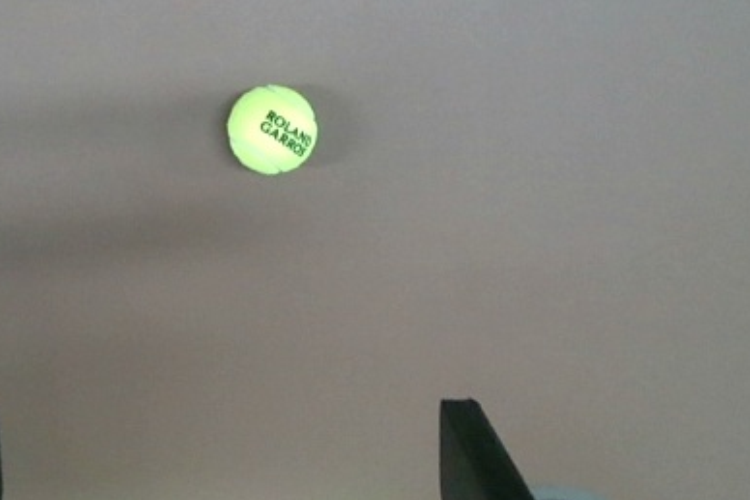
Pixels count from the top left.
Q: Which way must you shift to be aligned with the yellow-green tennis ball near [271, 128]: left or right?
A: Right.
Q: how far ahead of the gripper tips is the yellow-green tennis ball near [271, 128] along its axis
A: 399 millimetres along the approach axis.
